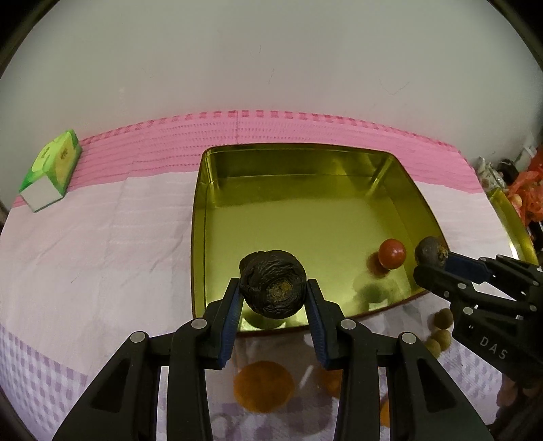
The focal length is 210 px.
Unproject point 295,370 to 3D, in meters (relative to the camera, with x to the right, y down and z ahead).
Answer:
(0.019, 0.112, 0.138)

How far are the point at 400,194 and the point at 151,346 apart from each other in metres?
0.28

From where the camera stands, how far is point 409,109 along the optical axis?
0.32 metres

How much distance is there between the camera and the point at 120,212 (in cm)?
20.0

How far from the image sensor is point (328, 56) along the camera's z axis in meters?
0.25

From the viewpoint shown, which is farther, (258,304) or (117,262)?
(117,262)

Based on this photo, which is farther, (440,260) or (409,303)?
(409,303)

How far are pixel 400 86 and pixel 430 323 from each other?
41.3cm

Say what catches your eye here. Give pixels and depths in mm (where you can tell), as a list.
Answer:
- dark wrinkled fruit (272, 287): 105 mm
- green box (51, 171)
- gold-lined tin (305, 149): 215 mm
- red tomato (392, 254): 175 mm

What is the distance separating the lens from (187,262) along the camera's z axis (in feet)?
0.59

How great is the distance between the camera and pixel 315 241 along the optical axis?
0.666 ft

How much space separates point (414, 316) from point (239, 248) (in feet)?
0.64

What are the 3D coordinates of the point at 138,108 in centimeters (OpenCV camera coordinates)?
(-24.5, -22.2, 27.7)

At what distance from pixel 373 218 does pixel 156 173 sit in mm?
276

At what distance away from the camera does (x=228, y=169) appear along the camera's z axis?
0.721ft

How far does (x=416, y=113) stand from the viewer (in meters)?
0.33

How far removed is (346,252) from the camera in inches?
7.86

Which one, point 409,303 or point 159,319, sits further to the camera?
point 409,303
